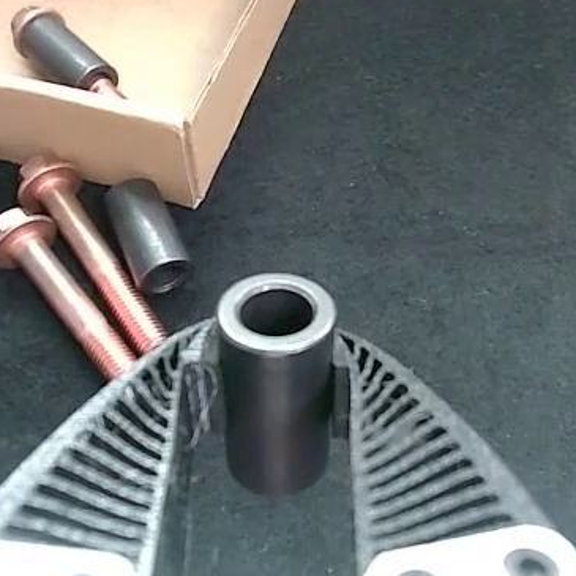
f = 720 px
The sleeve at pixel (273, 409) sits 11.6 cm from the camera.
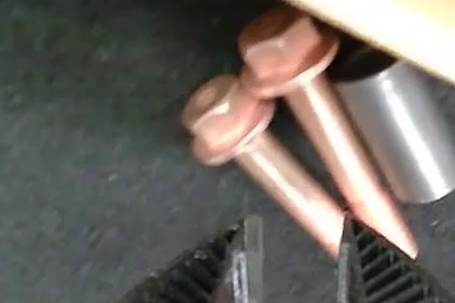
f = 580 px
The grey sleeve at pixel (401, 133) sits 11.3 cm from the camera.
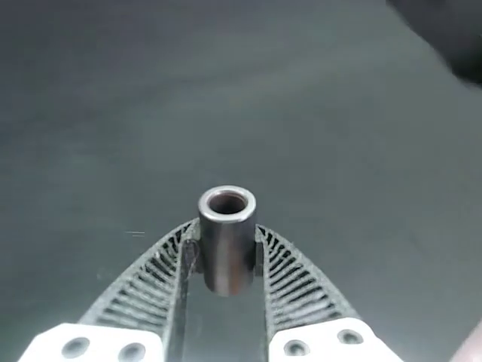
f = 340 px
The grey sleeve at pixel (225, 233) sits 11.3 cm from the camera.
